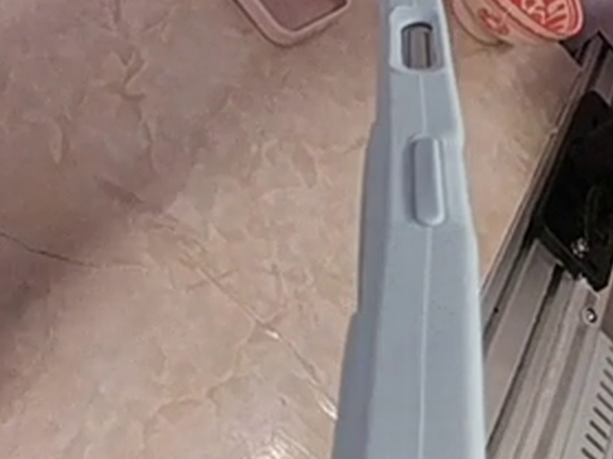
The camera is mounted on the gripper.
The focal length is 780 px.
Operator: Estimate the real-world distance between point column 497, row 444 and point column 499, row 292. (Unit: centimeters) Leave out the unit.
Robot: 9.6
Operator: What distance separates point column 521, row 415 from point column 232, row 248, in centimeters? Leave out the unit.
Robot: 18.1
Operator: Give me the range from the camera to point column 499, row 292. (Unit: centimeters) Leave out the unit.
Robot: 44.1
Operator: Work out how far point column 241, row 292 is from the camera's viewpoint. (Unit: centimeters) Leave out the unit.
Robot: 34.4
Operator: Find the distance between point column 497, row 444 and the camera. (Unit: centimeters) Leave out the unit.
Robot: 38.3
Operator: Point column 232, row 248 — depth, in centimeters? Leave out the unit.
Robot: 35.1
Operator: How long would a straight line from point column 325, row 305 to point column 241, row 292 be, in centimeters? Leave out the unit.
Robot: 4.5
